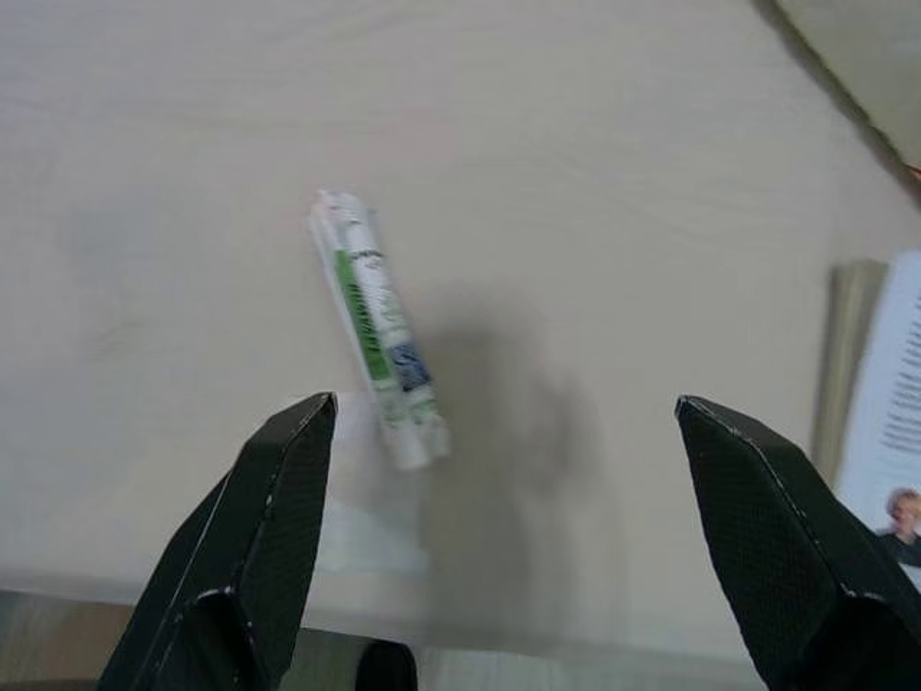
[request] Give your best guess for how wide the tube @ [377, 327] is. I need it in inches. Format: JSON
[reply] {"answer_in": 1.1}
[request] What is the depth value of the booklet @ [885, 434]? I need it in inches. Format: JSON
[reply] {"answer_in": 9.9}
[request] How long is the tube @ [377, 327], as best you can tell? I need it in inches. Format: JSON
[reply] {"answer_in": 5.7}
